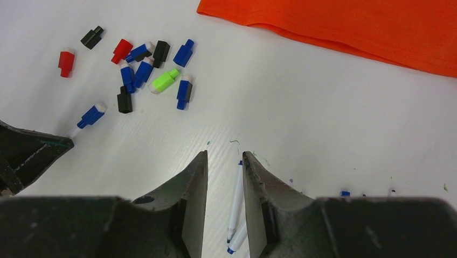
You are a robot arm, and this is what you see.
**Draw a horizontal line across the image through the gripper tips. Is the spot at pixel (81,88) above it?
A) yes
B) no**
A) yes

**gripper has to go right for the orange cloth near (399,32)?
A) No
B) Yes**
B) Yes

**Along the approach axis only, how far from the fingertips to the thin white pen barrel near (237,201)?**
17 mm

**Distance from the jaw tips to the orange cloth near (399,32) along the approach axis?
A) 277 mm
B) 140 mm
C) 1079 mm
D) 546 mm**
B) 140 mm

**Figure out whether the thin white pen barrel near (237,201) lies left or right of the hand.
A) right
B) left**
A) right

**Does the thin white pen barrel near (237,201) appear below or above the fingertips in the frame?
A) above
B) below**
B) below

